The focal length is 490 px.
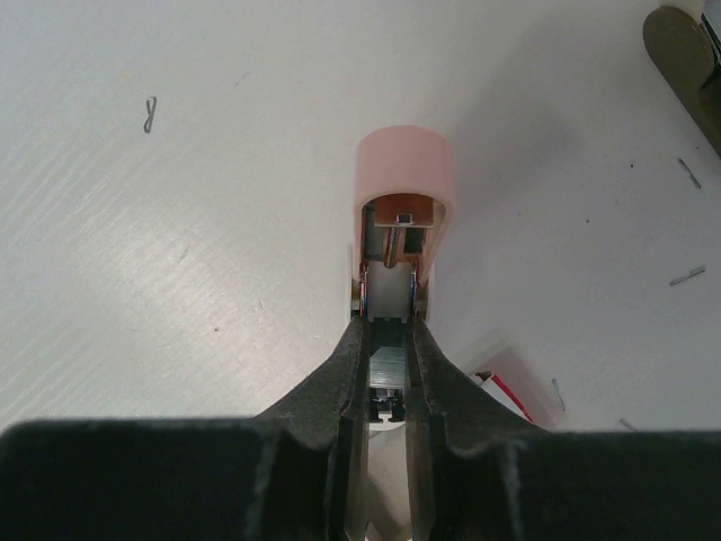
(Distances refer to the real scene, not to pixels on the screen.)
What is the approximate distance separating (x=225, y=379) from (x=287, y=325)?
3.2 cm

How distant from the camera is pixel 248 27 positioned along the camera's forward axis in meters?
0.165

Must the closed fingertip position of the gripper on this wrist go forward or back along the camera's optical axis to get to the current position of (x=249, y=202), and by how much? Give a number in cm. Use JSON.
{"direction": "forward", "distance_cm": 2.5}

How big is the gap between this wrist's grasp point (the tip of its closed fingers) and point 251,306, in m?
0.057

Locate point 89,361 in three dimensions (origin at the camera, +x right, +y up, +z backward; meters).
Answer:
(-0.103, -0.035, -0.191)

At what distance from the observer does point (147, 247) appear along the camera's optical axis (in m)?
0.181

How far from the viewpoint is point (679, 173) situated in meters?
0.152

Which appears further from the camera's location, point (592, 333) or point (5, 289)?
point (5, 289)

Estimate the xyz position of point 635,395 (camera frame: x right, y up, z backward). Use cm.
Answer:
(9.8, -4.4, -16.5)

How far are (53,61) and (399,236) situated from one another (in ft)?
0.468

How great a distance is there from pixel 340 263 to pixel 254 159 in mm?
47

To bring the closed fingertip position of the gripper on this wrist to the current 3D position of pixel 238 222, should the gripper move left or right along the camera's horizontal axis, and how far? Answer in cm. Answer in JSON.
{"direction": "left", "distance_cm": 5.2}

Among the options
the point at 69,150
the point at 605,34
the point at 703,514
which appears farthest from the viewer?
the point at 69,150

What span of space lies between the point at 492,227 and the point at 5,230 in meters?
0.178

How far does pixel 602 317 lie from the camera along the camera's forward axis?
0.163m

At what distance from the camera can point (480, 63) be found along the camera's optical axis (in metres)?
0.156

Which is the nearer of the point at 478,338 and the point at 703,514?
the point at 703,514

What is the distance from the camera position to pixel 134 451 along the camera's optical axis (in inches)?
1.34

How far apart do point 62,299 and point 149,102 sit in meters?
0.081

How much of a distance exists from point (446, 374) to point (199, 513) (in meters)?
0.071

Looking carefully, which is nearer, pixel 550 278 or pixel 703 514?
pixel 703 514

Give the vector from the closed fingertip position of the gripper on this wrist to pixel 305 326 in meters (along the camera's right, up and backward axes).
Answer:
(-0.029, -0.003, -0.029)

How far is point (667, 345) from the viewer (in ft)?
0.528

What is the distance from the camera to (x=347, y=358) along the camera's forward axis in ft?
0.348

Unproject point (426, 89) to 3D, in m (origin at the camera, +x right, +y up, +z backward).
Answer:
(0.022, 0.060, -0.160)

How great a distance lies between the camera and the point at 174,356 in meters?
0.186

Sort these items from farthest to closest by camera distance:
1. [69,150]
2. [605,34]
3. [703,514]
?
[69,150] → [605,34] → [703,514]
